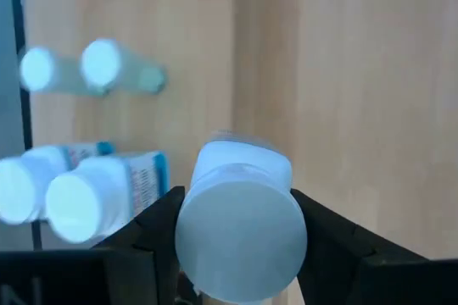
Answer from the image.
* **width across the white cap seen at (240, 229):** 3.9 centimetres.
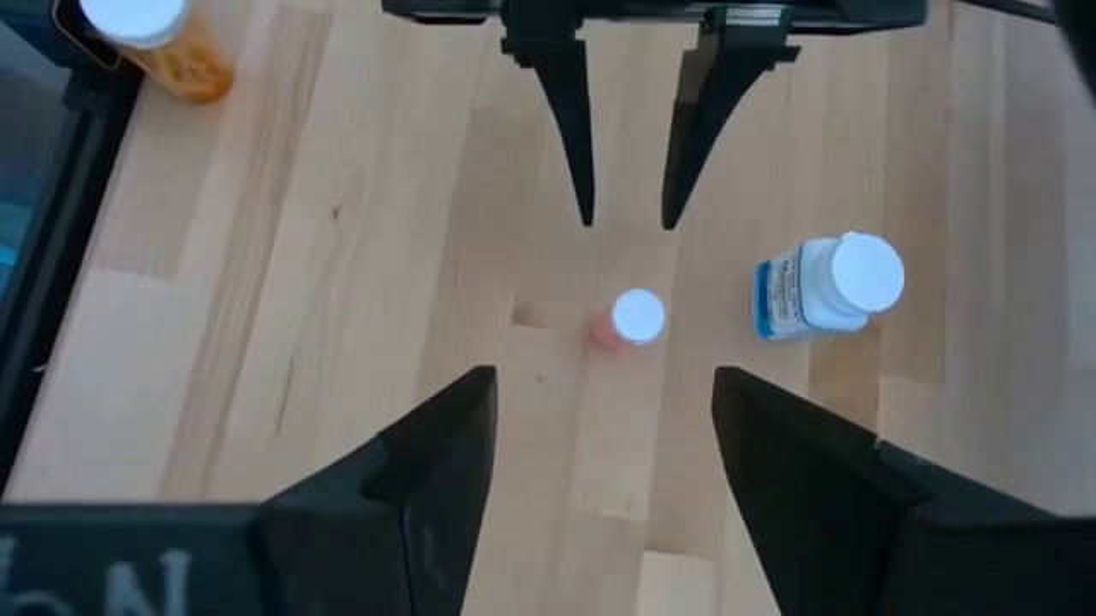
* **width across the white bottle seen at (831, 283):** 4.8 centimetres.
